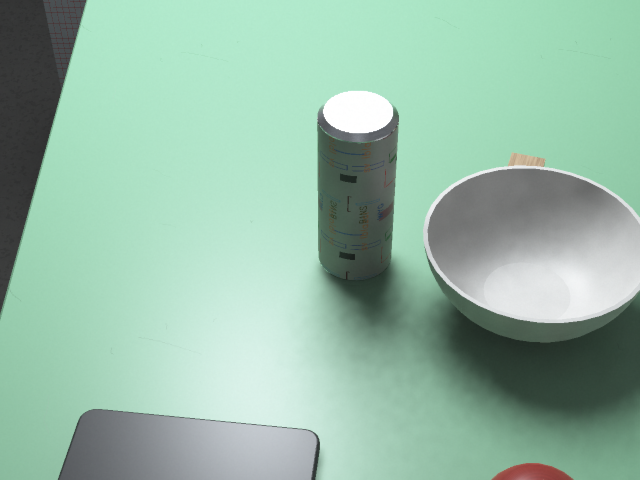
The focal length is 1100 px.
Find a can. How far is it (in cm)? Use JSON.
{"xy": [356, 184], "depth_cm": 71.8}
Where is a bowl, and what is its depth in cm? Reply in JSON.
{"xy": [534, 252], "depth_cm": 79.8}
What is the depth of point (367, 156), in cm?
70.3
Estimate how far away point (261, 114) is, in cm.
92.9
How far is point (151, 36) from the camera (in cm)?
101.5
